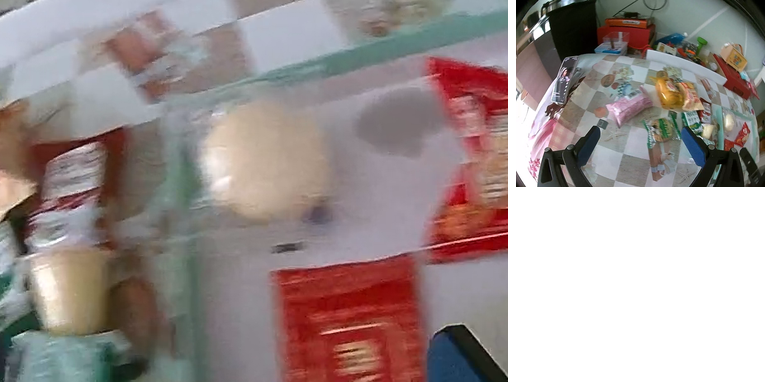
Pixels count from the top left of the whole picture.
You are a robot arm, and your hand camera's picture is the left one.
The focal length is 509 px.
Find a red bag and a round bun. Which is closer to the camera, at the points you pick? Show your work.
Red bag: at (505, 165), depth ~ 16.4 cm
Round bun: at (265, 161), depth ~ 21.1 cm
Depths: 16.4 < 21.1
Closer: red bag
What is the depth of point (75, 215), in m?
0.249
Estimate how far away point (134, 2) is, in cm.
40.2
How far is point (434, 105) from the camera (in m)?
0.248
